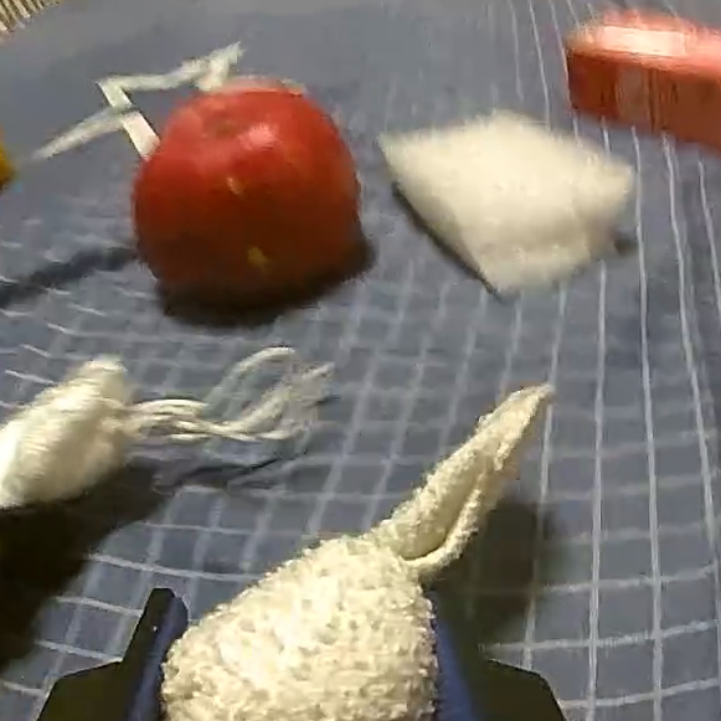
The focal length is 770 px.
Taking the white soft packet as the fixed target, in which direction, right or left, must the red box at column 719, row 89 travel within the frame?
Answer: left
Which horizontal direction in the frame leads the rolled-up white knitted sock to the red box at column 719, row 89?
Answer: right
If the robot picked up the red box at column 719, row 89, which way would it have to carry it in the image to reach the red apple, down or up?
Answer: down
